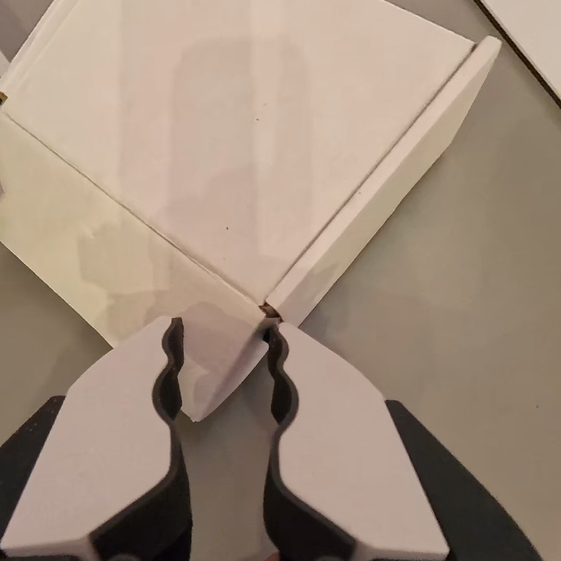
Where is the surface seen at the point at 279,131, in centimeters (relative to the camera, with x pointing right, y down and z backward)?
(-0.2, -4.8, -14.7)

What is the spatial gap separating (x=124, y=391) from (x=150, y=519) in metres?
0.034

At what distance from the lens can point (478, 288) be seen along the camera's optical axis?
176 millimetres

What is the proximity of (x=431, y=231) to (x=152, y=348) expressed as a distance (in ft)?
0.436

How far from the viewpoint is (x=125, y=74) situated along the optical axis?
163 mm

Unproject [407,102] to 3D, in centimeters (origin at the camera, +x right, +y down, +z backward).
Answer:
(3.7, -5.3, -14.4)

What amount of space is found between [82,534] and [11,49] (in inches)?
11.64

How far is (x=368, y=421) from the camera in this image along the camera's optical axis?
8.5cm

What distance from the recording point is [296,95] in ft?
0.493

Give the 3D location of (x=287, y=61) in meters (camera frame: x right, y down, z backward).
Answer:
(0.000, -0.072, -0.154)

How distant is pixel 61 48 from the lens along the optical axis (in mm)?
171

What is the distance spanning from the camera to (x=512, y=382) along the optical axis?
0.536 feet

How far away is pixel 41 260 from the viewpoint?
16.2 centimetres

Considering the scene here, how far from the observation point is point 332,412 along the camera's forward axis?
0.087 metres

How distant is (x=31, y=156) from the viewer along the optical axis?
161 mm
